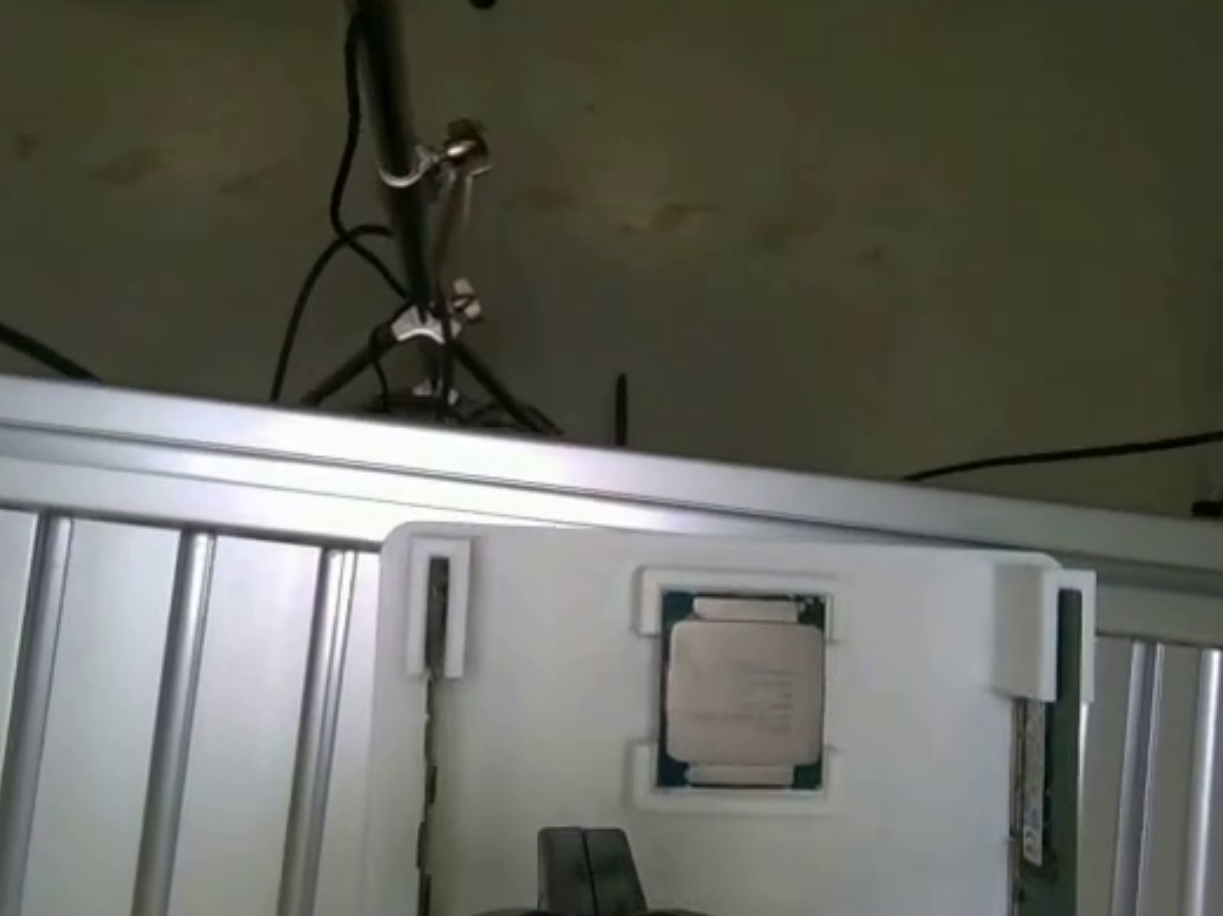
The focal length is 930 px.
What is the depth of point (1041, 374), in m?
1.16
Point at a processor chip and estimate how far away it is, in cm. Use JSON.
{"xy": [745, 656], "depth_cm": 24.4}
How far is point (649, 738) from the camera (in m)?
0.25
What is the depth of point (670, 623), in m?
0.24
